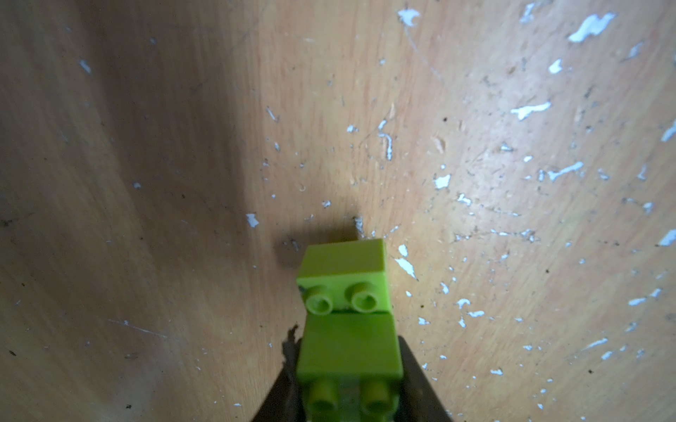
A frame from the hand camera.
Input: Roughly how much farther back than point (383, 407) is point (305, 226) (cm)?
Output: about 4.6 centimetres
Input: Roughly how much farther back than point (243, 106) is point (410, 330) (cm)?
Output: about 5.2 centimetres
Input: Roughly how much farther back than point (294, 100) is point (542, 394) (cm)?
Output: about 7.6 centimetres
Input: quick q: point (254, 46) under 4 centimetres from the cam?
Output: no
